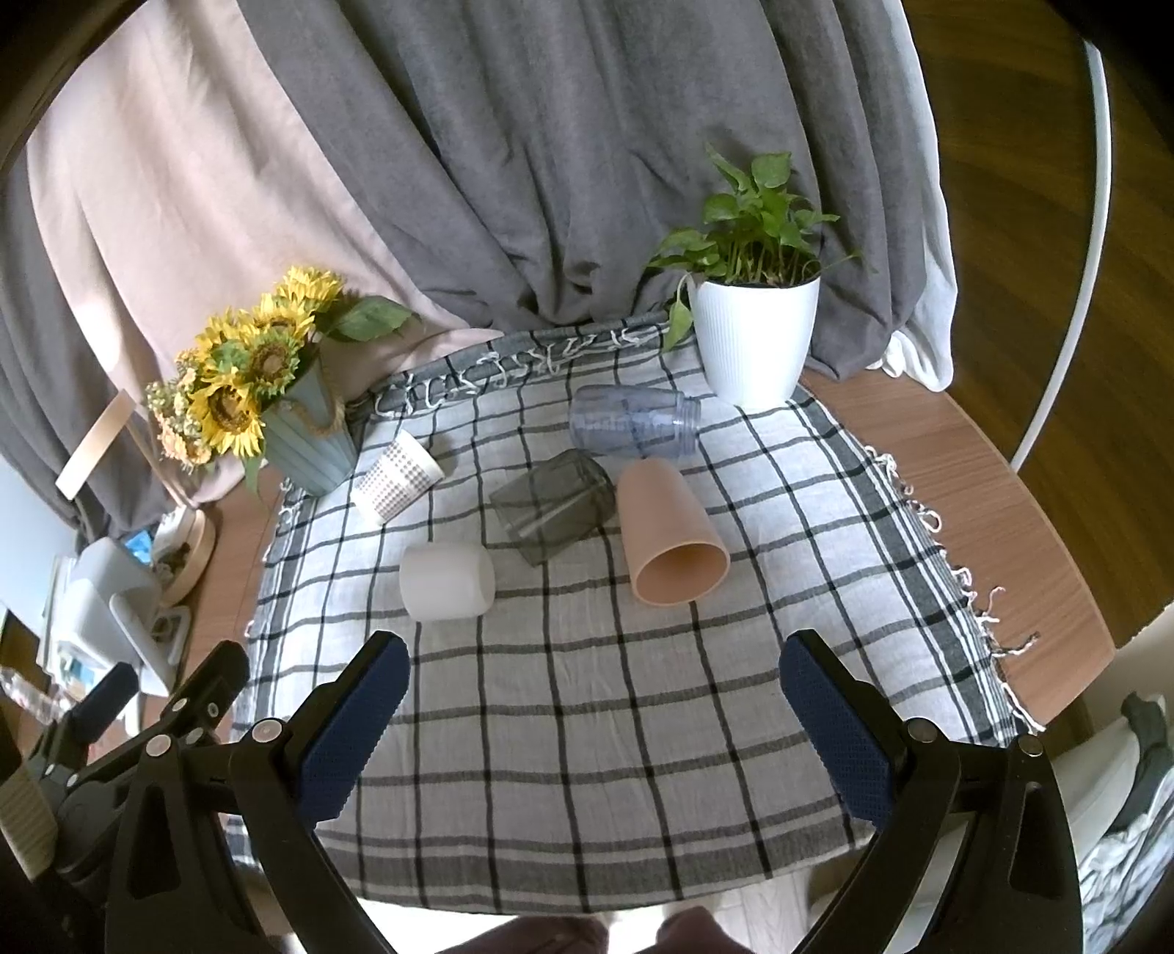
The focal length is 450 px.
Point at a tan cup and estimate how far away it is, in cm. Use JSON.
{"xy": [666, 574], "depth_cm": 34.9}
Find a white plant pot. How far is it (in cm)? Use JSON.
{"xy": [752, 332], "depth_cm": 39.2}
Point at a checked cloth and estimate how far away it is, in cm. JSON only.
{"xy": [580, 746], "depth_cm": 28.7}
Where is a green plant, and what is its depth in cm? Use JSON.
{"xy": [756, 233], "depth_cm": 35.1}
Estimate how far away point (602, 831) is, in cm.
24.4
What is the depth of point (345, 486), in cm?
52.8
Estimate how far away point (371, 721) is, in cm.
8.6
